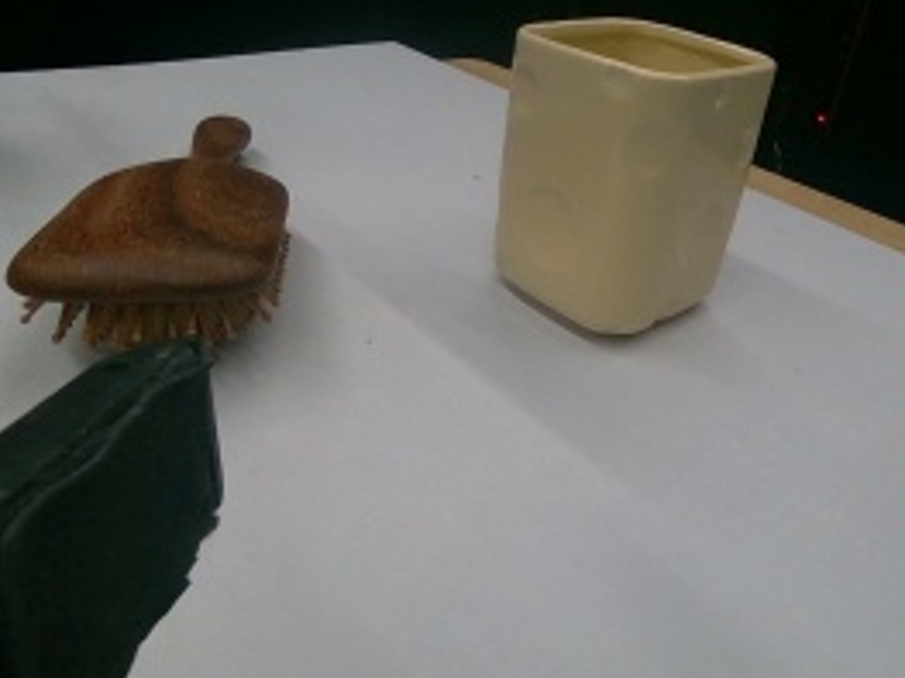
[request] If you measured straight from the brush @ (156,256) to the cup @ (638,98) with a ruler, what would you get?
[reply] The distance is about 0.163 meters.
